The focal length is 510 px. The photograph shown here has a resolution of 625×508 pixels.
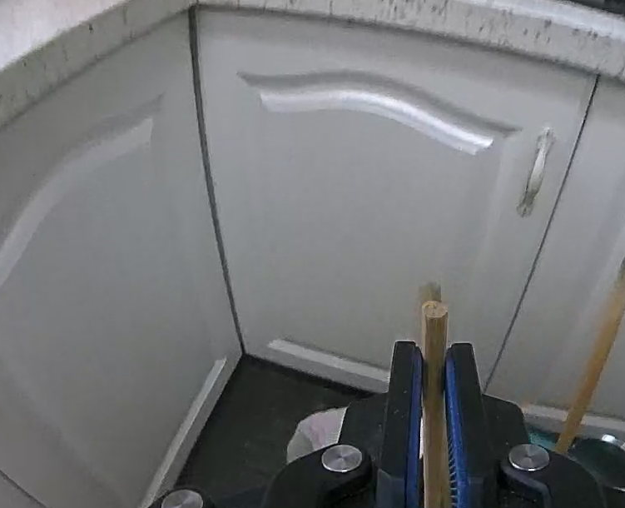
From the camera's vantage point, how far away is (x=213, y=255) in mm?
797

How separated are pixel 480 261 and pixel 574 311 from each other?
0.501ft

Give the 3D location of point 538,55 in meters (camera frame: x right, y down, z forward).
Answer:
(0.208, -0.191, 0.426)

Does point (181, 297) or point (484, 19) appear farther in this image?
point (181, 297)

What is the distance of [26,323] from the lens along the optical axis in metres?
0.435

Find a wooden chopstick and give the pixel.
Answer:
[434, 327]

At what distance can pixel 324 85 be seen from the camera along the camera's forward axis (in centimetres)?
54.8

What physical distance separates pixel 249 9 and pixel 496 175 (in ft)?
1.087

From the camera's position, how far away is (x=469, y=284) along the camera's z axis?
658mm

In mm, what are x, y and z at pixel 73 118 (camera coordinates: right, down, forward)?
(-228, -120, 431)

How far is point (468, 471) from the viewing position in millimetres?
75

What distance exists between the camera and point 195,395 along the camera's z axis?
0.844 m

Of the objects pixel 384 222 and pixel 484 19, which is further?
pixel 384 222

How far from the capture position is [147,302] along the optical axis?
0.648 metres

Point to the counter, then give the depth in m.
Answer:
(20, 52), 0.331 m

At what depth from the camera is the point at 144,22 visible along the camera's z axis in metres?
0.446

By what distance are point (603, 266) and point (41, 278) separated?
24.71 inches

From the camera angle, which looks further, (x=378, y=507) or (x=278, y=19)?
(x=278, y=19)

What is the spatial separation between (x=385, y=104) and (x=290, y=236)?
0.847 feet
